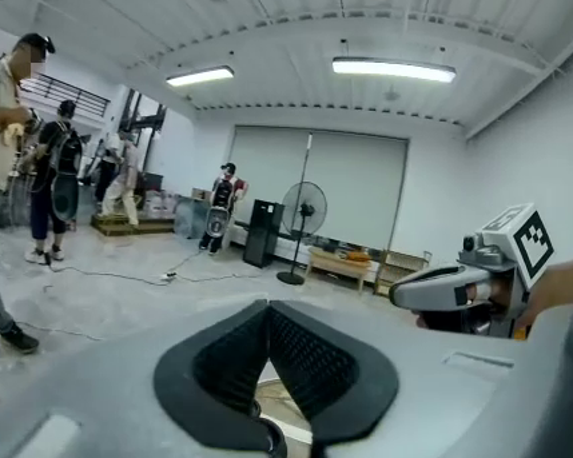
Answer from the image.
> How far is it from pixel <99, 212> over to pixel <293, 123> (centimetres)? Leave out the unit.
409
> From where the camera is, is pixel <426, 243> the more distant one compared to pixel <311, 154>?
no
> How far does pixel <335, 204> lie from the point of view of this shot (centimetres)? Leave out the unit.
370
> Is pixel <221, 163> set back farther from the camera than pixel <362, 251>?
yes
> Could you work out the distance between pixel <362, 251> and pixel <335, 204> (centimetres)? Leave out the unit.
99
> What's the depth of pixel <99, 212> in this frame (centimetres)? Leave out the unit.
279
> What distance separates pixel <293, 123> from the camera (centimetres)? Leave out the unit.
361
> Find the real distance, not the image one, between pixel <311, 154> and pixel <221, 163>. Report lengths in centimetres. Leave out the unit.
203
